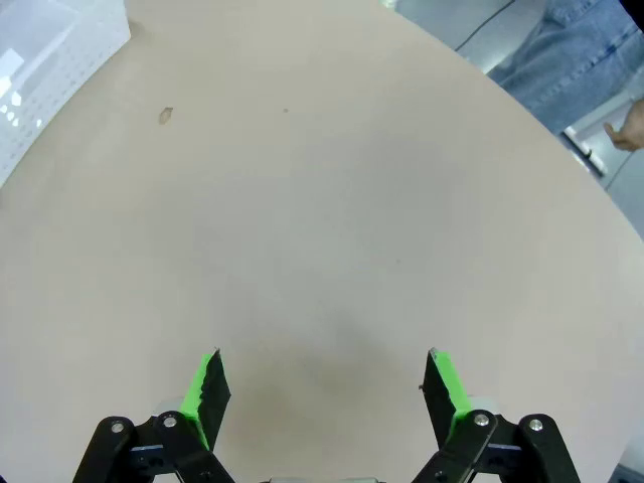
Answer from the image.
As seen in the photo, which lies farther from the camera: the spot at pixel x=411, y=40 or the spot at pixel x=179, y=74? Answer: The spot at pixel x=411, y=40 is farther.
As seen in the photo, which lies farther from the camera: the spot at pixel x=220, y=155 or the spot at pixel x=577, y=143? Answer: The spot at pixel x=577, y=143 is farther.
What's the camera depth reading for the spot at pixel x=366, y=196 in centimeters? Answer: It's roughly 27.2 cm from the lens.
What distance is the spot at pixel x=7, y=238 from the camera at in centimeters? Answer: 22.2 cm from the camera.
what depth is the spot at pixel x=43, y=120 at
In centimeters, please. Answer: Looks like 23.5 cm.
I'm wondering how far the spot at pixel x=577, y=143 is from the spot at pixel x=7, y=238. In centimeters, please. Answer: Looks like 168.2 cm.
